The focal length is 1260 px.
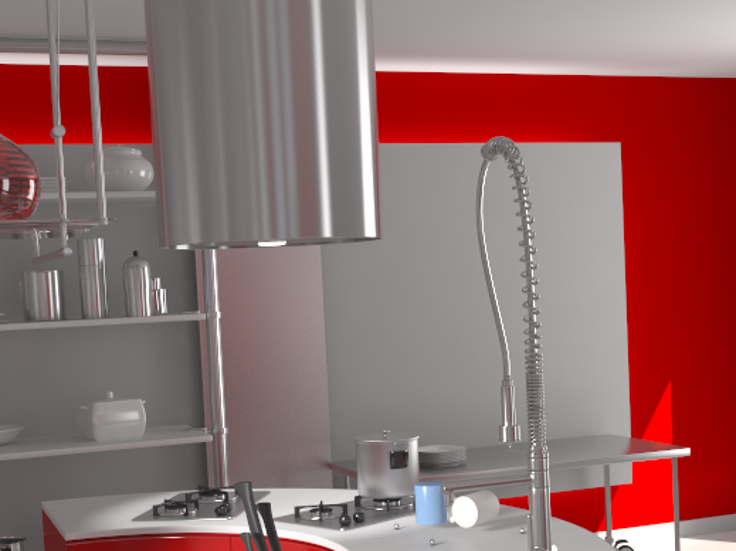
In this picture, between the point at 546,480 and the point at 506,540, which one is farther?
the point at 506,540

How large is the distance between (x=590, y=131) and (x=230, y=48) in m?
3.89

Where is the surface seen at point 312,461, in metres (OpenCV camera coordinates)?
(-0.26, 0.88, 5.91)

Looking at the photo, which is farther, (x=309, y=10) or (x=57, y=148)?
(x=309, y=10)

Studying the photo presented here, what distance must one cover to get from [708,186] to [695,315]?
74cm

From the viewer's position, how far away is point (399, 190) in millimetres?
6175

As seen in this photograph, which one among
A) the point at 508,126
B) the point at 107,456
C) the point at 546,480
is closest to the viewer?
the point at 546,480

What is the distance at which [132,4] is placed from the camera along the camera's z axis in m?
4.79

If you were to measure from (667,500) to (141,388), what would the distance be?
3.12m

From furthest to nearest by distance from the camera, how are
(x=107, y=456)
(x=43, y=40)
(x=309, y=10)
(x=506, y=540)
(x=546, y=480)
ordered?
1. (x=107, y=456)
2. (x=43, y=40)
3. (x=309, y=10)
4. (x=506, y=540)
5. (x=546, y=480)

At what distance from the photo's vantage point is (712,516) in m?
7.13

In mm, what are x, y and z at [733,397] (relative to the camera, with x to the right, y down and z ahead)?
(2116, 704, 7197)

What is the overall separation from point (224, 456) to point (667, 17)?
2.69 metres

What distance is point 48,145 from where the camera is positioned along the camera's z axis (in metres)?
5.61

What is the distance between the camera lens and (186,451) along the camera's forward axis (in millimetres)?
5779

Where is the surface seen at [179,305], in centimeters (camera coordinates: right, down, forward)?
(-86, 14, 579)

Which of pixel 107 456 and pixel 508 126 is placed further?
pixel 508 126

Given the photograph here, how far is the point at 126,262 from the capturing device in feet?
17.1

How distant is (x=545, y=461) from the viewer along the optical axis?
2.39 metres

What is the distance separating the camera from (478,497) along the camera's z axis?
3.11m

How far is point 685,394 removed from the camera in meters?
7.08

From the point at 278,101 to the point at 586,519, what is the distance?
4.19 m

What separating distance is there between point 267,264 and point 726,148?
9.63ft
